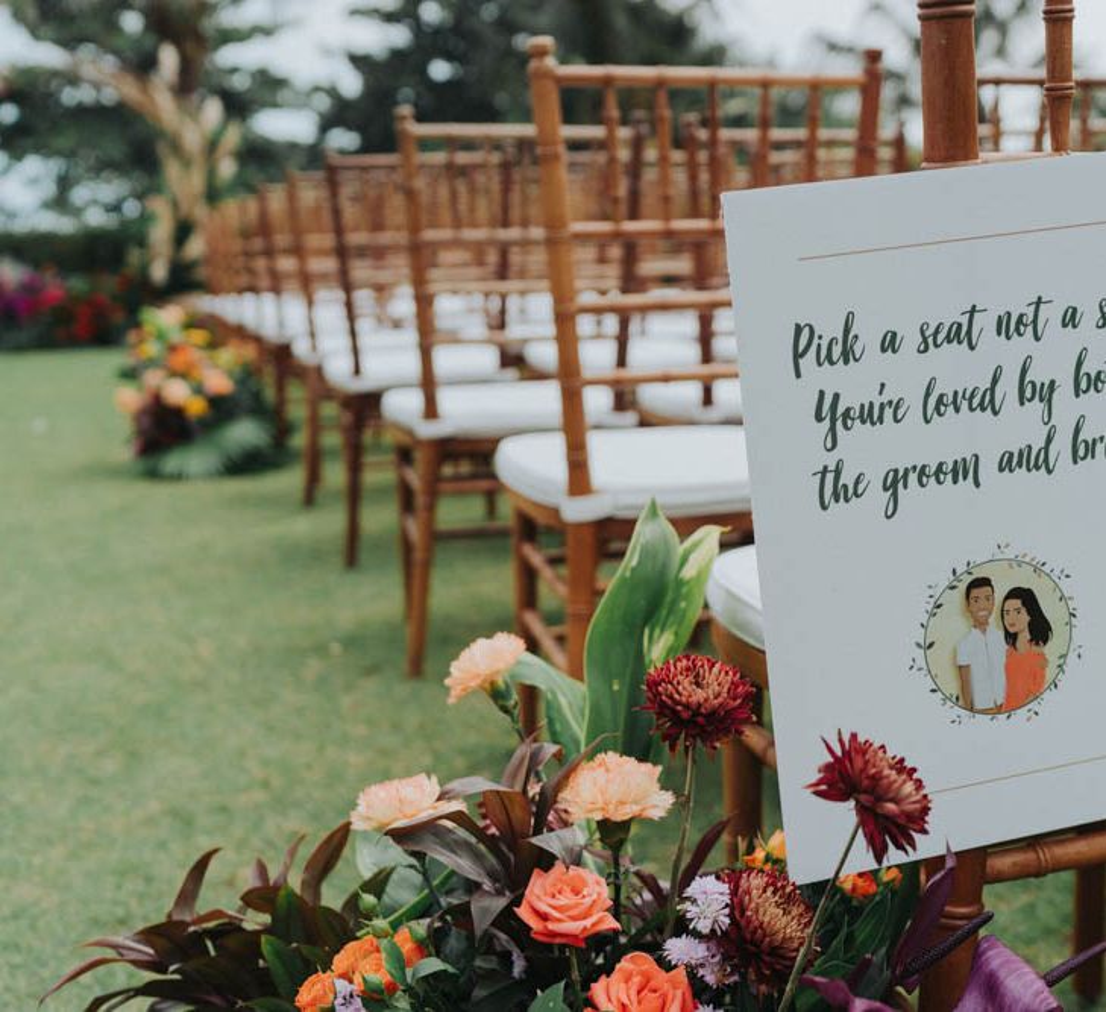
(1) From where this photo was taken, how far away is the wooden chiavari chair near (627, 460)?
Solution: 276.7 cm
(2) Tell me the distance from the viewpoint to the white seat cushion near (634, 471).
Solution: 270.3 cm
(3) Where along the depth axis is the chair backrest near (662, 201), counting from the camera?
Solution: 281.9 cm
